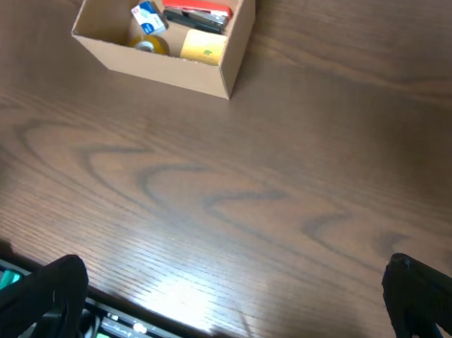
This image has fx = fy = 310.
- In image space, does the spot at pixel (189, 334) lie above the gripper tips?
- No.
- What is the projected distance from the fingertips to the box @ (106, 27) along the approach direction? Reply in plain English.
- Along the gripper's pointing direction, the box @ (106, 27) lies ahead of the fingertips by 391 mm.
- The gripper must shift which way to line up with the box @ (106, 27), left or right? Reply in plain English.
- Relative to the gripper, the box @ (106, 27) is on the left.
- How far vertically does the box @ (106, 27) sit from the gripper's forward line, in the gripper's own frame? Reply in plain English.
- Measured in the wrist cam image, the box @ (106, 27)'s vertical distance from the end effector's aim line is 66 mm up.
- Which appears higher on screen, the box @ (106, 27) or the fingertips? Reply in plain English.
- In the picture, the box @ (106, 27) appears higher than the fingertips.
